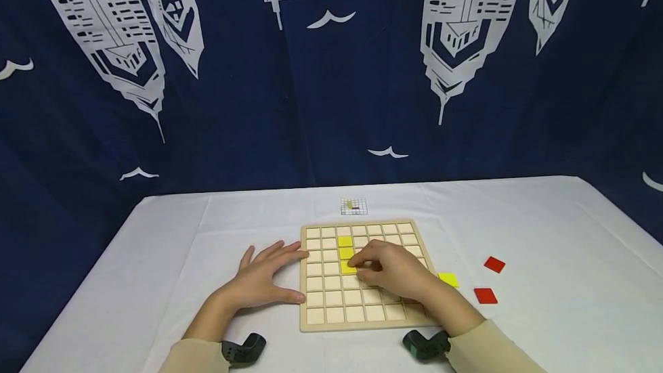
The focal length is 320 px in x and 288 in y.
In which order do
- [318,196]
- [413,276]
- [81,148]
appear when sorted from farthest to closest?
[318,196]
[81,148]
[413,276]

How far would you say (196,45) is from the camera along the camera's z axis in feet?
1.588

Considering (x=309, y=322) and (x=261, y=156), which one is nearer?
(x=309, y=322)

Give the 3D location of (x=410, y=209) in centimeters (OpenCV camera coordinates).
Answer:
(16.1, 5.2, 67.7)

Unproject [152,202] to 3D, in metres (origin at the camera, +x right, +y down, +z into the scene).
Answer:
(-0.415, 0.040, 0.726)

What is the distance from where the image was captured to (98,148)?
59.5 cm

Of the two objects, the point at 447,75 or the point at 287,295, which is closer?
the point at 287,295

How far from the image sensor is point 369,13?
0.496 metres

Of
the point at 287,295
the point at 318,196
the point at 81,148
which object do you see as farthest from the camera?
the point at 318,196

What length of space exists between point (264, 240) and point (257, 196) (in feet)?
0.501

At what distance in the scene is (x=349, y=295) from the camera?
52.4 cm

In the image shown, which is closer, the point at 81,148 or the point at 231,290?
the point at 231,290

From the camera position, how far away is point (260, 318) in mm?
491

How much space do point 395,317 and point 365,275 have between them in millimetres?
75

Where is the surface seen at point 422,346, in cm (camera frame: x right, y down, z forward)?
(11.6, 22.8, 43.8)

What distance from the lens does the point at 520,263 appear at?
558 millimetres

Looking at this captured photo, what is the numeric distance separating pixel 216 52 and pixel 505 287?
0.613m

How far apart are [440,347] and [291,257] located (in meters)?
0.259

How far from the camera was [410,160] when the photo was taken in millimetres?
711

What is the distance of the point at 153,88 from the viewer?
56.6cm

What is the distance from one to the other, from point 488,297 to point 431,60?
1.417 ft

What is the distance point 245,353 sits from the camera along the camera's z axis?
42.6 centimetres

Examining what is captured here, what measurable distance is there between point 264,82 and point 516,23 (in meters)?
0.409
